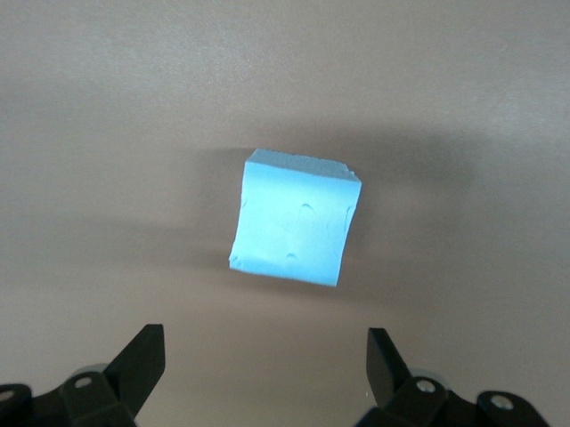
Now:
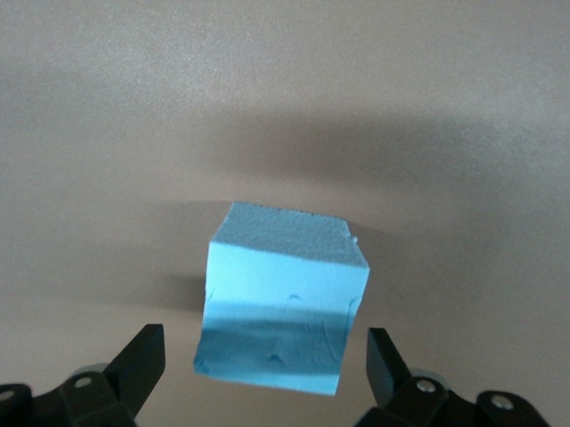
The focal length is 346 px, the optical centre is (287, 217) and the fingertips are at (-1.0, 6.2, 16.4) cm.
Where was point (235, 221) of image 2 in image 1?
[261, 155]
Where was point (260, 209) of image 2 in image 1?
[278, 153]
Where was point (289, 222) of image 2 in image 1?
[302, 160]
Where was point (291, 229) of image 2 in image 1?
[303, 163]
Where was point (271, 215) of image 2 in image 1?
[287, 156]
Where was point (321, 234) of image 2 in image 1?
[326, 167]
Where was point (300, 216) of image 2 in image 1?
[310, 159]
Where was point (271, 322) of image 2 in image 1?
[288, 225]
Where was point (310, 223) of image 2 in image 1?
[317, 162]
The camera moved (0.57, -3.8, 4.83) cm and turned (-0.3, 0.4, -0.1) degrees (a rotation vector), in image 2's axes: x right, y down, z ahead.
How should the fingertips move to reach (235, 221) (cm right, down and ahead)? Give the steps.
Match in image 1: (261, 155)
Lens distortion: small
Corrected for the turn = (261, 155) rotated by (0.3, -0.4, 0.1) degrees = (259, 153)
Parallax in y = 153 - 221 = -68 px
Pixels from centre = 153 - 217 = -64 px
Depth = (focal length * move down - pixels from centre * move ahead) / parallax = (346 * (-3.8) - (-64) * 4.83) / (-68) = (-1314.8 - (-309.12)) / (-68) = -1005.68 / (-68) = 14.8 cm
Right of the camera = (x - centre x) * depth / focal length = (235 - 287) * 14.8 / 346 = -2.2 cm
Down from the camera = (y - centre y) * depth / focal length = (221 - 217) * 14.8 / 346 = 0.2 cm
Offset = (right, down, depth) - fingertips = (-2.2, 0.2, 14.8) - (-1.0, 6.2, 16.4) = (-1.2, -6.0, -1.6) cm
Between the fingers? no
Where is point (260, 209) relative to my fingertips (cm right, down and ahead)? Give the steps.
Match in image 1: (278, 153)
Lens distortion: small
Corrected for the turn = (278, 153) rotated by (0.3, -0.4, 0.1) degrees = (276, 151)
Parallax in y = 151 - 209 = -58 px
Pixels from centre = 151 - 217 = -66 px
Depth = (focal length * move down - pixels from centre * move ahead) / parallax = (346 * (-3.8) - (-66) * 4.83) / (-58) = (-1314.8 - (-318.78)) / (-58) = -996.02 / (-58) = 17.2 cm
Right of the camera = (x - centre x) * depth / focal length = (260 - 287) * 17.2 / 346 = -1.3 cm
Down from the camera = (y - centre y) * depth / focal length = (209 - 217) * 17.2 / 346 = -0.4 cm
Offset = (right, down, depth) - fingertips = (-1.3, -0.4, 17.2) - (-1.0, 6.2, 16.4) = (-0.3, -6.6, 0.8) cm
Between the fingers? no
